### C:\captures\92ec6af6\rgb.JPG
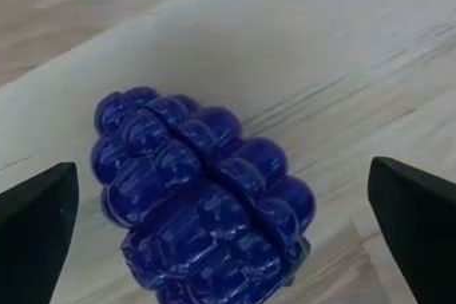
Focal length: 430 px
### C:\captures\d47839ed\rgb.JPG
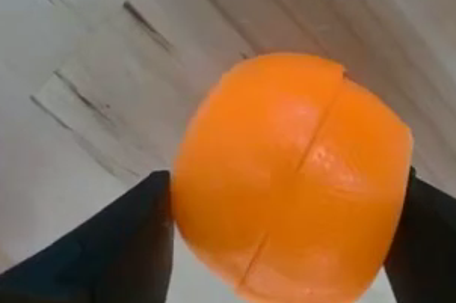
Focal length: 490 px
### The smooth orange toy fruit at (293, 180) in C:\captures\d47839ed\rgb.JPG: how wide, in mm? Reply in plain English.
The physical width of the smooth orange toy fruit at (293, 180) in C:\captures\d47839ed\rgb.JPG comes out to 43 millimetres.

